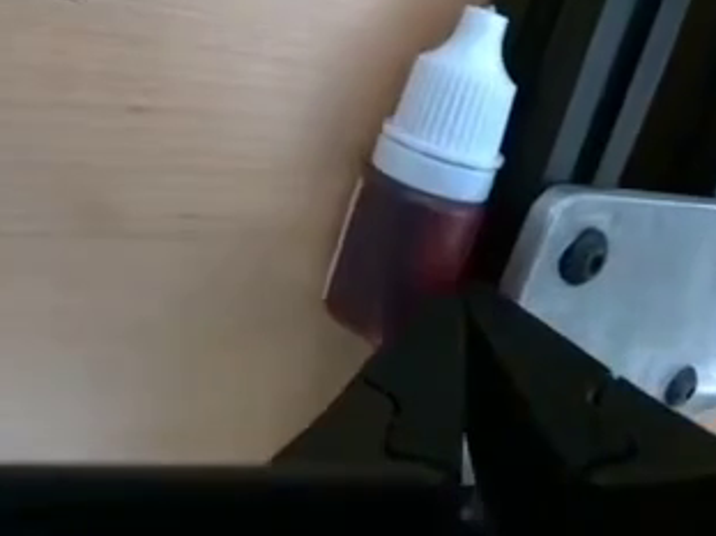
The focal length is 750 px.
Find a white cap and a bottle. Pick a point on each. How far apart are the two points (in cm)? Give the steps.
White cap: pixel (436, 152), depth ≈ 10.7 cm
Bottle: pixel (410, 228), depth ≈ 10.9 cm
Difference in the image plane ≈ 1.2 cm
Depth difference = 10.9 − 10.7 = 0.2 cm
Distance = √(difference in the image plane² + depth difference²) = √(1.2² + 0.2²) = 1.2 cm
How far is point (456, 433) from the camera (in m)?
0.063
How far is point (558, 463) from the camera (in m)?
0.063
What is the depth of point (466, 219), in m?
0.110
